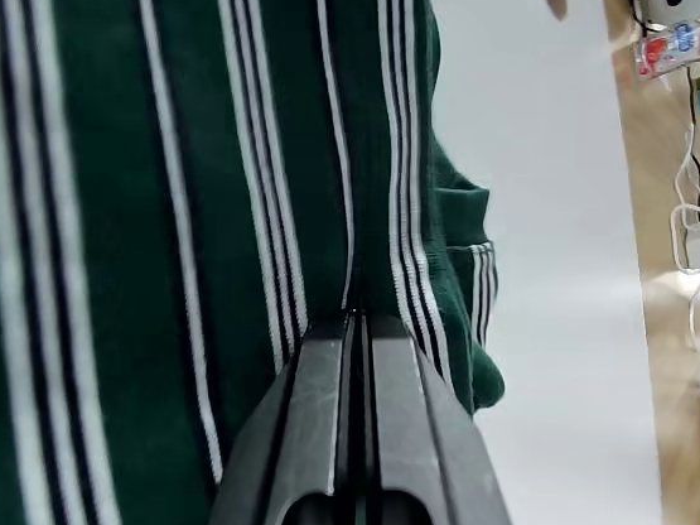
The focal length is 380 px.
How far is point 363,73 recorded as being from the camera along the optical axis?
10.6cm

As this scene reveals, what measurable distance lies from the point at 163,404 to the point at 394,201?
0.073m

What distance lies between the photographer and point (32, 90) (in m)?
0.067

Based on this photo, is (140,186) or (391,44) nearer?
(140,186)

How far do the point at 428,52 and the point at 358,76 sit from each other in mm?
25

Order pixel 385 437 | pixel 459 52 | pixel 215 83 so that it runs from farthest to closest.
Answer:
pixel 459 52 > pixel 215 83 > pixel 385 437

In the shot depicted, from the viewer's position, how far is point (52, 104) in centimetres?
6.7

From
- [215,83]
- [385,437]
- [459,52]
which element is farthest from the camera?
[459,52]

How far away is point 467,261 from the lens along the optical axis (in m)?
0.126

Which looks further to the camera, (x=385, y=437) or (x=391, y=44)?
(x=391, y=44)

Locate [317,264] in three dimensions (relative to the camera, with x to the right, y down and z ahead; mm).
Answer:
(-8, 1, 98)

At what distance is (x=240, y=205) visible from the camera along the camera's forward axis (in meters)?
0.089

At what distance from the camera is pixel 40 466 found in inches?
2.34

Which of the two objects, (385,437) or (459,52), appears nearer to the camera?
(385,437)

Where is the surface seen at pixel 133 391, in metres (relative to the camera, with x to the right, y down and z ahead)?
(-0.040, 0.024, 0.070)

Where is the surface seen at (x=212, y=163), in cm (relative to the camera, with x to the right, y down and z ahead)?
(-2.9, -2.1, 8.6)

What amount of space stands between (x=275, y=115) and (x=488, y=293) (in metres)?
0.092

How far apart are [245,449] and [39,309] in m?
0.040

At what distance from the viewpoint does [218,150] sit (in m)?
0.087

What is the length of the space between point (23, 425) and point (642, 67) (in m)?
0.524

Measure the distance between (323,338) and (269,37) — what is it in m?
0.073

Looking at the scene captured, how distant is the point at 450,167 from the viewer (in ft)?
0.473

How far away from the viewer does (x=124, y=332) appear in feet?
0.231
